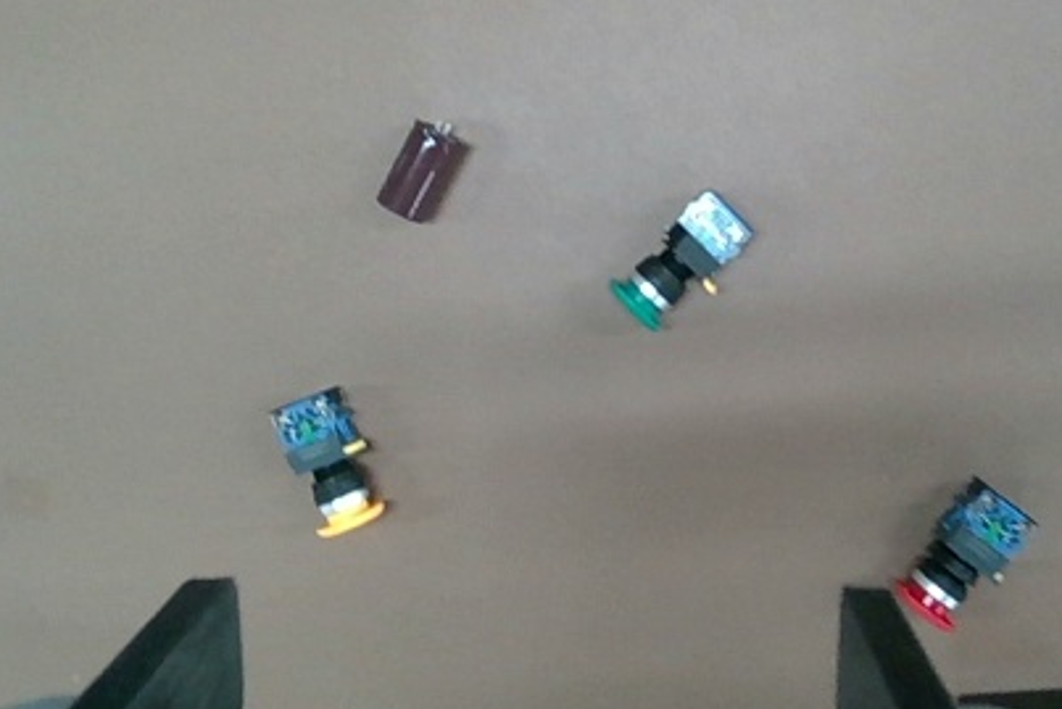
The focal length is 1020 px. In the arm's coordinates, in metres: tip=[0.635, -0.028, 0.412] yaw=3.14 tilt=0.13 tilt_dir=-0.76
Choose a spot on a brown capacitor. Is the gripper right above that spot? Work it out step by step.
Brown capacitor: pixel (430, 159)
Spot straight below the gripper: (657, 325)
Gap right in the image ≈ -0.122 m
Gap up in the image ≈ 0.091 m
Image right, in the arm's axes = (cos(yaw), sin(yaw)) = (cos(3.14), sin(3.14)) = (-1.000, 0.002)
Image up, in the arm's axes = (-sin(yaw), cos(yaw)) = (-0.002, -1.000)
Move = gap right × image right + gap up × image up = -0.122 × (-1.000, 0.002) + 0.091 × (-0.002, -1.000) = (0.122, -0.091) m
New position = tip + move = (0.635, -0.028) + (0.122, -0.091) = (0.757, -0.119) m
Distance to move = √(0.122² + (-0.091)²) = 0.152 m
Lined up (within 0.02 m)? 0.152 ≥ 0.02, so no
